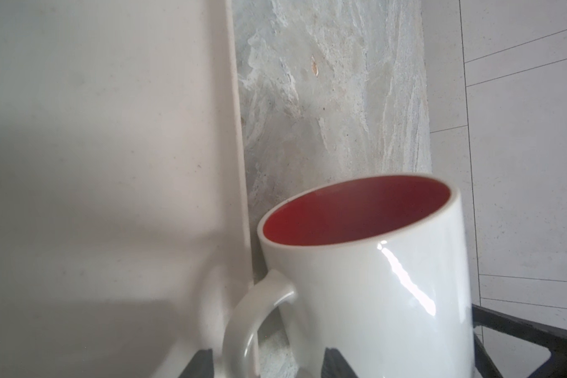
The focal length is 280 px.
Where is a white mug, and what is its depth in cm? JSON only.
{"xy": [364, 283], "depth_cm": 10.5}
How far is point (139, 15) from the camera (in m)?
0.096
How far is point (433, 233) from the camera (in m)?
0.105
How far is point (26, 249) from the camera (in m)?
0.073
